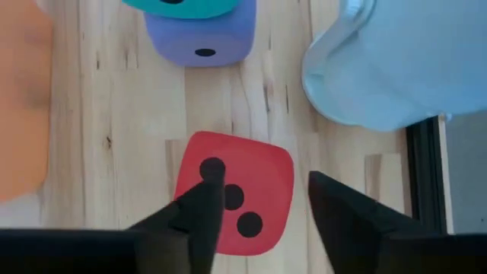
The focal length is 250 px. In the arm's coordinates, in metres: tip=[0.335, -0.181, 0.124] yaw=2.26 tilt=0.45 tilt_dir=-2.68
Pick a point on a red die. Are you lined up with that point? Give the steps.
Red die: pixel (247, 183)
Going straight down, the gripper lands at: (251, 173)
Error right in the image ≈ -0.002 m
Error up in the image ≈ -0.007 m
Image right, in the arm's axes = (cos(yaw), sin(yaw)) = (cos(2.26), sin(2.26)) = (-0.636, 0.772)
Image up, in the arm's axes = (-sin(yaw), cos(yaw)) = (-0.772, -0.636)
Move = error right × image right + error up × image up = -0.002 × (-0.636, 0.772) + (-0.007) × (-0.772, -0.636) = (0.007, 0.003) m
Goal = tip + move = (0.335, -0.181) + (0.007, 0.003) = (0.342, -0.178) m
Distance to move = √(0.007² + 0.003²) = 0.008 m
Lined up (within 0.02 m)? 0.008 < 0.02, so yes
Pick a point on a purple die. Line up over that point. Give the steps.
Purple die: pixel (202, 34)
Going straight down, the gripper lands at: (251, 173)
Error right in the image ≈ -0.033 m
Error up in the image ≈ 0.096 m
Image right, in the arm's axes = (cos(yaw), sin(yaw)) = (cos(2.26), sin(2.26)) = (-0.636, 0.772)
Image up, in the arm's axes = (-sin(yaw), cos(yaw)) = (-0.772, -0.636)
Move = error right × image right + error up × image up = -0.033 × (-0.636, 0.772) + 0.096 × (-0.772, -0.636) = (-0.053, -0.087) m
Goal = tip + move = (0.335, -0.181) + (-0.053, -0.087) = (0.282, -0.268) m
Distance to move = √((-0.053)² + (-0.087)²) = 0.102 m
Lined up before the move (within 0.02 m)? 0.102 ≥ 0.02, so no
